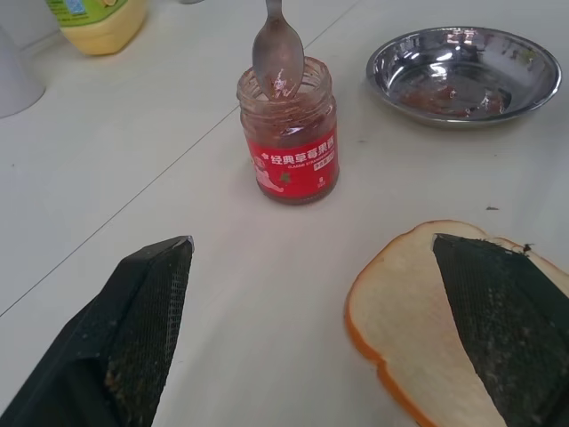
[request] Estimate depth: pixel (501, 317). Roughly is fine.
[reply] 0.07 metres.
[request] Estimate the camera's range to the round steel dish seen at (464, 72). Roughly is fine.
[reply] 0.31 metres.
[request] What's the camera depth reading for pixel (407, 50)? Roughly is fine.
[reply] 0.32 metres.
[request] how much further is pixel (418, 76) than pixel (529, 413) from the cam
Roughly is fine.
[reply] 0.25 metres.
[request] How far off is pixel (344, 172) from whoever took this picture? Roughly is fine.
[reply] 0.26 metres.
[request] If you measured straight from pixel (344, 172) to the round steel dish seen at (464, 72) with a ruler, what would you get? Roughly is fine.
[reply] 0.15 metres.
